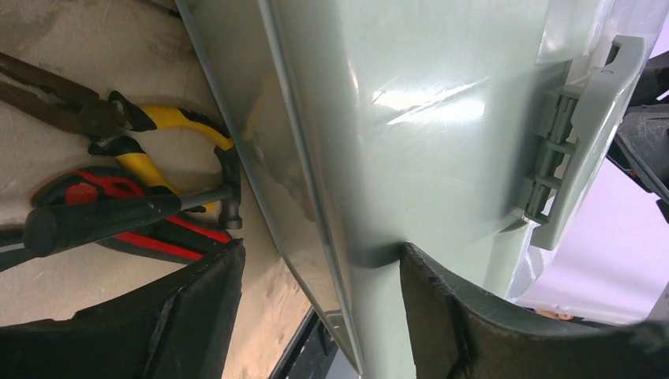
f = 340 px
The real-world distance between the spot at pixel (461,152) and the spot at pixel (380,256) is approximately 58 mm.
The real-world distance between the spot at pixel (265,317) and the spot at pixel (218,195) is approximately 176 mm.
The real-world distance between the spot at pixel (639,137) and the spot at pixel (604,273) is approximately 648 mm.
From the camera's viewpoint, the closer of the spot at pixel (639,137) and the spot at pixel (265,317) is the spot at pixel (639,137).
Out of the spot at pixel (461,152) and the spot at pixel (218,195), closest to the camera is the spot at pixel (461,152).
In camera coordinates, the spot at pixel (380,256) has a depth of 151 mm.
